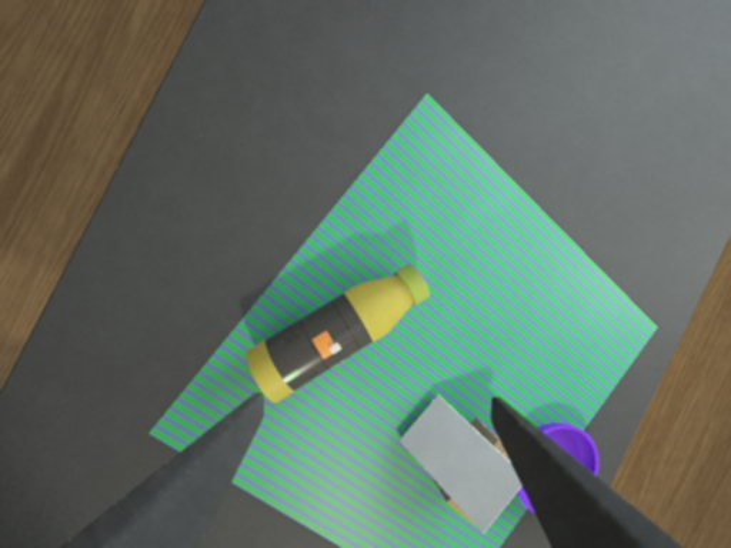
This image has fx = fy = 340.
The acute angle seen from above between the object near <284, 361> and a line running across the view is 30°.
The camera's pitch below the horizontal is 77°.
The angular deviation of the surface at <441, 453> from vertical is 49°.
